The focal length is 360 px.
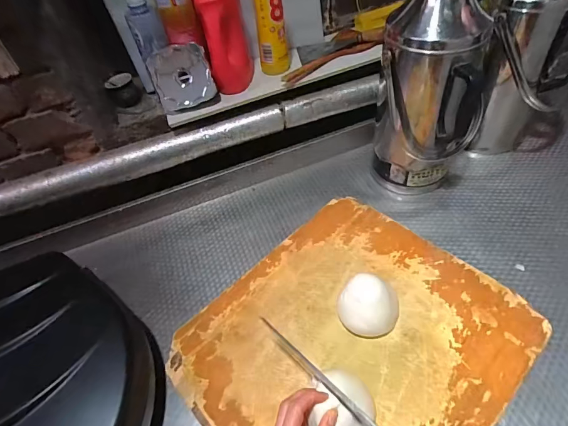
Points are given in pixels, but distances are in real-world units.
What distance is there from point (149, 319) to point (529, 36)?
785 mm

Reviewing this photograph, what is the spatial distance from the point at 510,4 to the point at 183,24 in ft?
1.760

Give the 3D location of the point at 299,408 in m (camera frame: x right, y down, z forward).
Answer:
(0.017, 0.213, 0.391)

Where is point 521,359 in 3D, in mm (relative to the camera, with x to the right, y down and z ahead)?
(319, 198, 484)

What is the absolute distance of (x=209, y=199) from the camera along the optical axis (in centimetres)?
75.7

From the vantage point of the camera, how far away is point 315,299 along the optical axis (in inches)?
22.68

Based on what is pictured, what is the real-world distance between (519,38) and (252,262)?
595 millimetres

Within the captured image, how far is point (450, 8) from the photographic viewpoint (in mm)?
496

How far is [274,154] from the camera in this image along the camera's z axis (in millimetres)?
759

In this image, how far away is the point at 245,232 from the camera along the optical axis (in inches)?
27.30

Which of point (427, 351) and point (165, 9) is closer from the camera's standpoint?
point (427, 351)

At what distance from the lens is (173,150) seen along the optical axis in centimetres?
67.3

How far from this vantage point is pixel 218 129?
683 mm

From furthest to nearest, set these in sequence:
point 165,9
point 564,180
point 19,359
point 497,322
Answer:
point 564,180
point 165,9
point 497,322
point 19,359

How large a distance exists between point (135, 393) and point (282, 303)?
0.240m

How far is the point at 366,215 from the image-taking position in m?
0.671

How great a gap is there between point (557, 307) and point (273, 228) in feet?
1.535

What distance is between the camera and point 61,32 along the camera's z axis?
0.560 m

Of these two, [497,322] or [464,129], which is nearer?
[497,322]

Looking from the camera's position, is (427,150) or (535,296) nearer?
(535,296)

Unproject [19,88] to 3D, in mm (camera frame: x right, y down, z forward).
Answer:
(-443, -209, 601)

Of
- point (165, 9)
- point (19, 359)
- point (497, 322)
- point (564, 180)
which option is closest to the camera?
point (19, 359)

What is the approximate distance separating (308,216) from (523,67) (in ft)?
1.474
